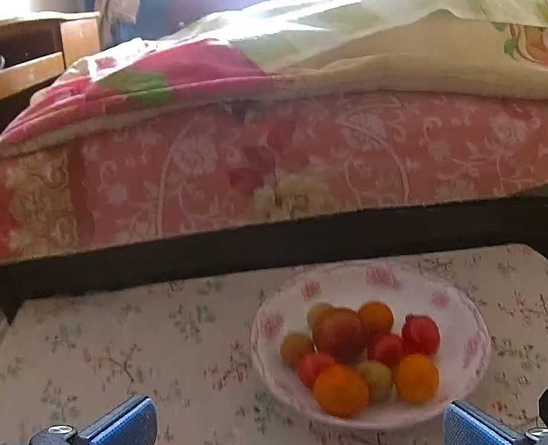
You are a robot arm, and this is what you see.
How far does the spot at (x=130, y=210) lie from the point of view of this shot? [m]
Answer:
0.441
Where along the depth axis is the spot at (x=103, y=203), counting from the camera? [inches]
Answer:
17.3
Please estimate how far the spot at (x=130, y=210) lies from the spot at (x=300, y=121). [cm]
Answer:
19.0
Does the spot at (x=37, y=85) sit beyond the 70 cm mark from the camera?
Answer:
Yes
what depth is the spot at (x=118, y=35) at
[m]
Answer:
2.460
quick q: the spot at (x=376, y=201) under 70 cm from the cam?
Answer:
Yes
